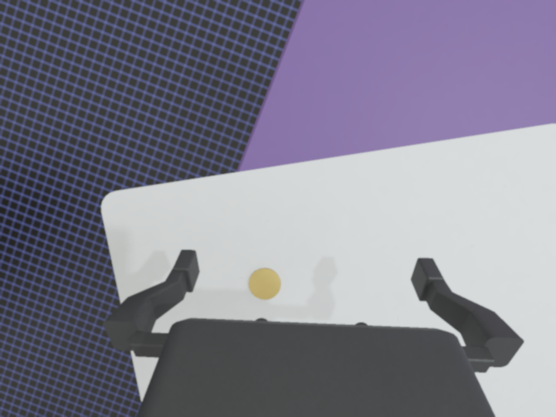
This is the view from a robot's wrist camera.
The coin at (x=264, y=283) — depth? Estimated at 9.0 in.
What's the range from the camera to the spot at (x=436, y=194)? It's about 8.7 in away.
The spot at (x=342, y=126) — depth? I'd estimate 8.6 in.
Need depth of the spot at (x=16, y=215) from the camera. 44.7 in or so.
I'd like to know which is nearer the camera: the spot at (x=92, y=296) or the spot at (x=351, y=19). It's the spot at (x=351, y=19).
